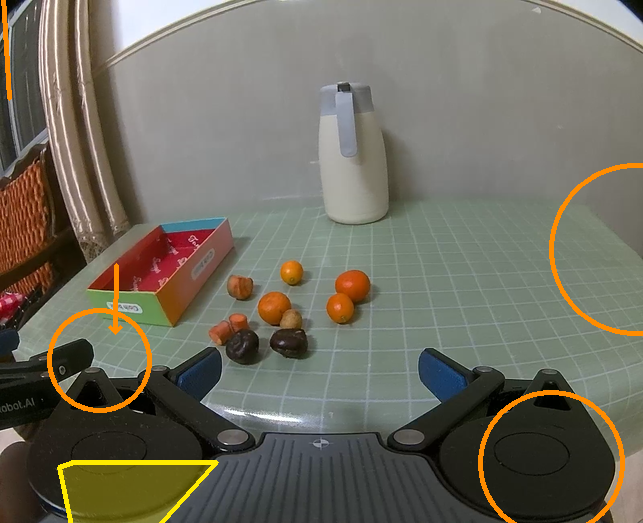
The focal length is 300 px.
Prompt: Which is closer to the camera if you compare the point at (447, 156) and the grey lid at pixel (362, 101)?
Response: The grey lid at pixel (362, 101)

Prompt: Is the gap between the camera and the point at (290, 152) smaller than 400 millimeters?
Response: No

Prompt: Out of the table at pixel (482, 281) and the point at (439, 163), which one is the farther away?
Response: The point at (439, 163)

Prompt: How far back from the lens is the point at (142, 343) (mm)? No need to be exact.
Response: 338 millimeters

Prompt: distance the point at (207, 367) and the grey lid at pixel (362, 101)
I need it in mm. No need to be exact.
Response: 490 millimeters

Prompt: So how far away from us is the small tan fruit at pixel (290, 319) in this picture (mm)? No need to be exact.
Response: 322 millimeters

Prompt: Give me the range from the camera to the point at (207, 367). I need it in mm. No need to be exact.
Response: 111 millimeters

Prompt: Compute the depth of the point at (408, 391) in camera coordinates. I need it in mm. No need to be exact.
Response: 245 millimeters

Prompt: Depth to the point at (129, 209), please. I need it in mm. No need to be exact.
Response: 794 millimeters

